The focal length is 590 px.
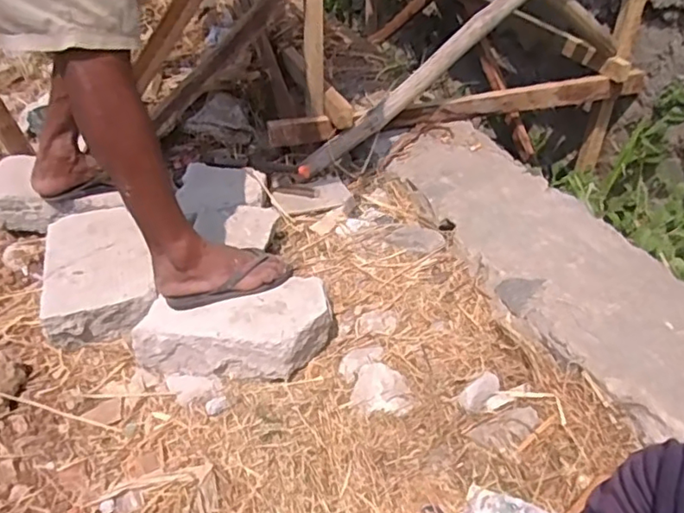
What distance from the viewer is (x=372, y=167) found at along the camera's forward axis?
1.627 meters

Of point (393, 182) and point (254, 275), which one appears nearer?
point (254, 275)

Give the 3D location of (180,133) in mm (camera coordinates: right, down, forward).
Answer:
(-473, -359, 1722)

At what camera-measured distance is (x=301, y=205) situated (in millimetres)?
1505

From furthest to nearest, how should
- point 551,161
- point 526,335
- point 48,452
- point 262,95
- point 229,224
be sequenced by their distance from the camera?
point 551,161 > point 262,95 > point 229,224 > point 526,335 > point 48,452

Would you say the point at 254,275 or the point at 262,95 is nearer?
the point at 254,275

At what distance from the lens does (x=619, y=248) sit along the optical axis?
1.271 metres

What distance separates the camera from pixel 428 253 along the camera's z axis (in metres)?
1.317

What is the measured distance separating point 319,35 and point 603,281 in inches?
37.45

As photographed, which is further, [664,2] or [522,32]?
[522,32]

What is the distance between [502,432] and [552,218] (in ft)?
2.043

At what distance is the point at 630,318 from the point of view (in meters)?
1.072

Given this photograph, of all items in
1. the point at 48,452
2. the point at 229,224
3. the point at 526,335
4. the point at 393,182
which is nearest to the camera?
the point at 48,452

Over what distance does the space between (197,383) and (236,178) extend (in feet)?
2.014

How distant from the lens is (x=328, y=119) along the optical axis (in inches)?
64.97

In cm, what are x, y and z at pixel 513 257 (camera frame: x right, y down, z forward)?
(35.5, 0.3, 122.2)

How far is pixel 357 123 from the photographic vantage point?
161.3 cm

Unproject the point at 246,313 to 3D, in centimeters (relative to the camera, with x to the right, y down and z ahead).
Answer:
(-16.8, 10.1, 103.5)

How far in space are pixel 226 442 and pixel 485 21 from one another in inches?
51.83

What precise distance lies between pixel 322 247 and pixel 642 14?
1385mm

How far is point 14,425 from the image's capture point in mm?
957

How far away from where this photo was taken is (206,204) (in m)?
1.350

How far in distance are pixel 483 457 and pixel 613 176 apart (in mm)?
1577
